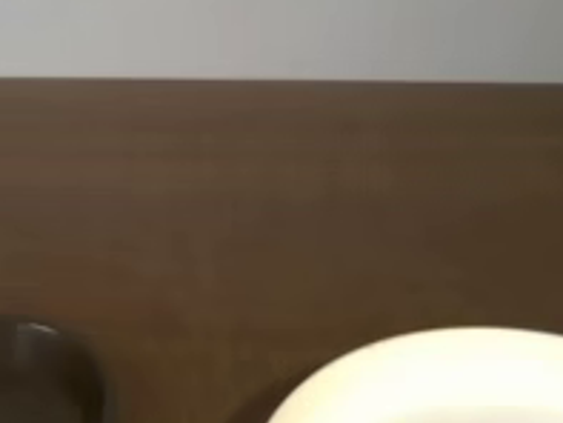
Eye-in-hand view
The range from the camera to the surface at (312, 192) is 51 centimetres.
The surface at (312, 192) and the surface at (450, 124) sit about 13 centimetres from each other.
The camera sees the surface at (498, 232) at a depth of 48 centimetres.
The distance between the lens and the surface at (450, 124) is 59 centimetres.
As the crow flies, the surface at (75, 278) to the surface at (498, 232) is 21 centimetres.
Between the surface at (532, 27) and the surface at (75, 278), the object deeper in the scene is the surface at (532, 27).
